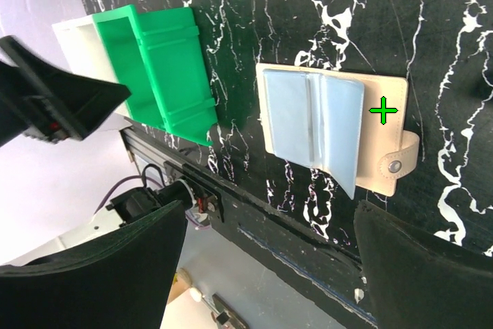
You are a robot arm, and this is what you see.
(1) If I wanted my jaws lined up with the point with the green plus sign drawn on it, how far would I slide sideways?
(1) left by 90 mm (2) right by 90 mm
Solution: (2) right by 90 mm
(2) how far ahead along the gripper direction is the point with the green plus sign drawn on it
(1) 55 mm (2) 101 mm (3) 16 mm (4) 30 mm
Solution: (2) 101 mm
